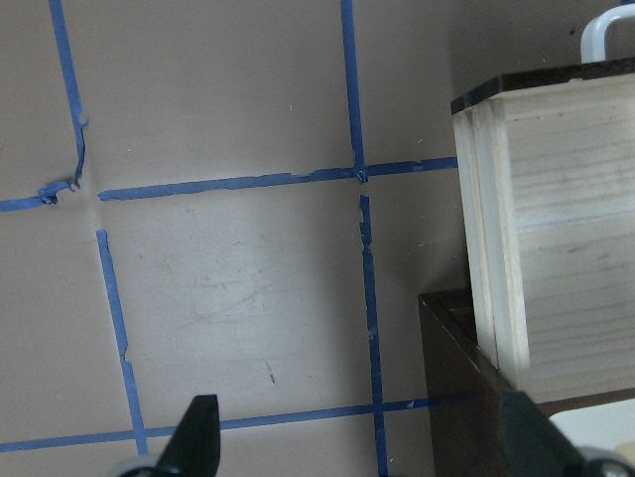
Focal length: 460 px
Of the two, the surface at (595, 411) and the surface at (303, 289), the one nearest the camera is the surface at (595, 411).
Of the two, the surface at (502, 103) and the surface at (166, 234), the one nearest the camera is the surface at (502, 103).
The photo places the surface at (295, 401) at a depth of 46 centimetres.
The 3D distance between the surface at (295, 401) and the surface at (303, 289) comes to 12 centimetres.
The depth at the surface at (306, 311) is 44 centimetres.
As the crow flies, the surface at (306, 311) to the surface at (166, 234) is 15 centimetres.
